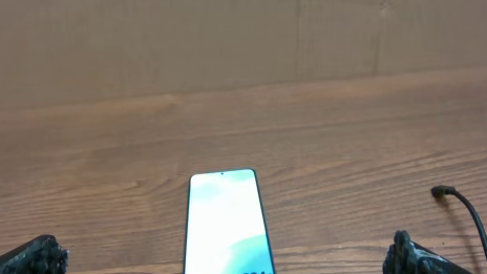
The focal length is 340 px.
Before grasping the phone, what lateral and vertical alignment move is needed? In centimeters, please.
Right: 0.1 centimeters, then down: 14.8 centimeters
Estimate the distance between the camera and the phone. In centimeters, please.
28.1 centimeters
